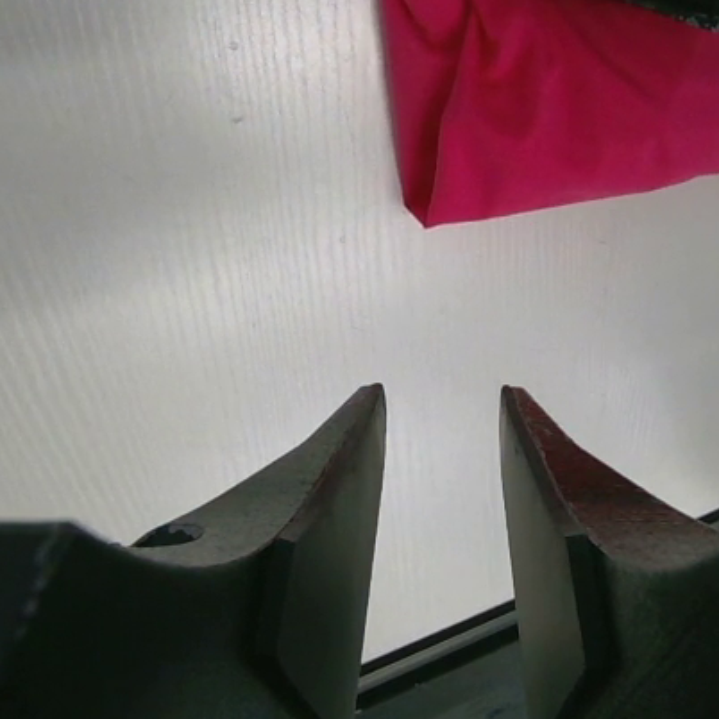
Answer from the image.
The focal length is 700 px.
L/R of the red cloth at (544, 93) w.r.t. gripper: right
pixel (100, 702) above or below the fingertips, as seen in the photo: below
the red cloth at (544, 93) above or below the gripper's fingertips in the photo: above
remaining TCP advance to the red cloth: 14.3 centimetres
